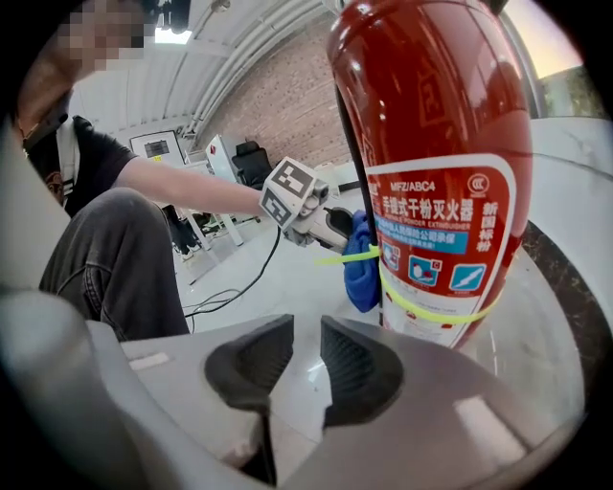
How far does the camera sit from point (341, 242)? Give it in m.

0.219 m

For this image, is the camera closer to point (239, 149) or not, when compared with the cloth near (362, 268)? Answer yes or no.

no

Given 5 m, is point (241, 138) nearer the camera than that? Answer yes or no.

yes

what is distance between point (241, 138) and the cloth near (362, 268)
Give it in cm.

303.0 cm

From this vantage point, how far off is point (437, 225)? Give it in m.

0.062 m

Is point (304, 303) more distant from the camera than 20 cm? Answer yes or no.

yes

